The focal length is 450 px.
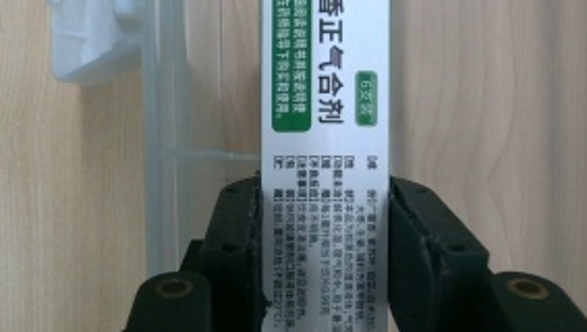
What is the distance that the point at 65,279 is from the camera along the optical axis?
0.609 ft

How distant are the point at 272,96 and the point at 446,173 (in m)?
0.135

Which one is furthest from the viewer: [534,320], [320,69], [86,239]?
[86,239]

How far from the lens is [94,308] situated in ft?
0.609

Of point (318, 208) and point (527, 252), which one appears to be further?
point (527, 252)

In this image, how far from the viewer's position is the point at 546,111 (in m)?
0.202

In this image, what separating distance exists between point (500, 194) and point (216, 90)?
0.132m

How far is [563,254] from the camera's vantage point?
0.652 feet

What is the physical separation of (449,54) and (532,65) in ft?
0.124

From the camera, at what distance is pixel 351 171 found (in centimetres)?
8.6

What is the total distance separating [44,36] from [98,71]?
8.7cm

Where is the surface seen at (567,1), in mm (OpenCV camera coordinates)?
(122, -73, 206)

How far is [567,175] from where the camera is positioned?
0.660ft

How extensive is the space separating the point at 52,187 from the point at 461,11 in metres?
0.192

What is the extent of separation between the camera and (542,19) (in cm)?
20.5

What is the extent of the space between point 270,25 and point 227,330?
2.13 inches

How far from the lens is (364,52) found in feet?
0.273

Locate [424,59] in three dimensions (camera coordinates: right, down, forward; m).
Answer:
(0.057, -0.046, 0.200)

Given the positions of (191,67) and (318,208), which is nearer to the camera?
(318,208)

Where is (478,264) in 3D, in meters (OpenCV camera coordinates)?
(0.029, 0.016, 0.071)

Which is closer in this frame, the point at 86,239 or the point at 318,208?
the point at 318,208

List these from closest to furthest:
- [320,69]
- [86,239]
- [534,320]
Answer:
[534,320] → [320,69] → [86,239]

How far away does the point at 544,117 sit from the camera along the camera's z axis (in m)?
0.202
